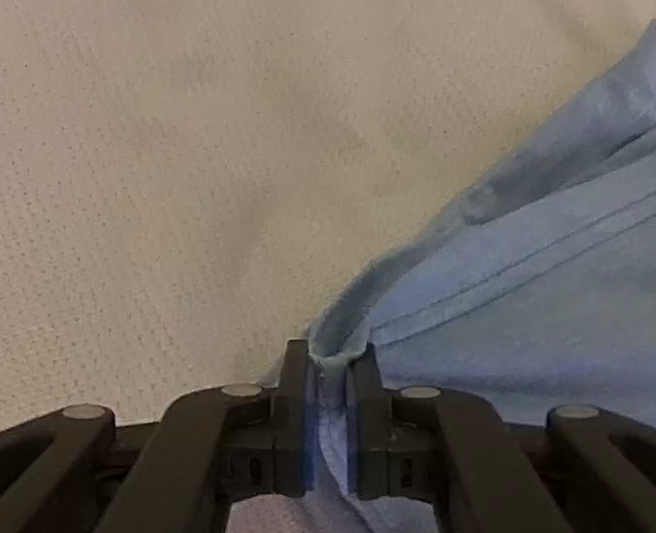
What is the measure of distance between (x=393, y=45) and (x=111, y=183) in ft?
0.33

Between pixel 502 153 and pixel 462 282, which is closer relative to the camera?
pixel 462 282

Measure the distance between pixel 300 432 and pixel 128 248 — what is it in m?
0.11

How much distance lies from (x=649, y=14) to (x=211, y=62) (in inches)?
6.56

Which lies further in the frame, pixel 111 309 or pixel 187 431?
pixel 111 309

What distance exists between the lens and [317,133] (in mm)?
216

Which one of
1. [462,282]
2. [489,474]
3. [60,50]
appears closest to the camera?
[489,474]

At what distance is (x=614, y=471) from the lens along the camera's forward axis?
7.8cm

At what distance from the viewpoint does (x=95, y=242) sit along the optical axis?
0.641 ft

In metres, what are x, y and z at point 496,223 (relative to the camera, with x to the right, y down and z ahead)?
(0.042, -0.010, 0.181)

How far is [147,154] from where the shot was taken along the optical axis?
0.678ft

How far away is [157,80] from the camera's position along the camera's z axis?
215 millimetres

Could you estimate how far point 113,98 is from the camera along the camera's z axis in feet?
0.69

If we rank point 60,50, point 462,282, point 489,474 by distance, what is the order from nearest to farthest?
1. point 489,474
2. point 462,282
3. point 60,50

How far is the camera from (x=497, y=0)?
9.56 inches

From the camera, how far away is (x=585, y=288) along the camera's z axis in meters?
0.19

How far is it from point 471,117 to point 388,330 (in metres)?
0.09

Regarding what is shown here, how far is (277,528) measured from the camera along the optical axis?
0.16 m

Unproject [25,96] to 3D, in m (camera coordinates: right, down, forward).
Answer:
(-0.094, -0.051, 0.207)

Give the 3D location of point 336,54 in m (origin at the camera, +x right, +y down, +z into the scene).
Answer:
(0.003, -0.068, 0.227)

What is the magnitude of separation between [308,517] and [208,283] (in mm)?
69

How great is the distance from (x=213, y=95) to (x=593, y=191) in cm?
11.6

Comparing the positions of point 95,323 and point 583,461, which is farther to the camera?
point 95,323
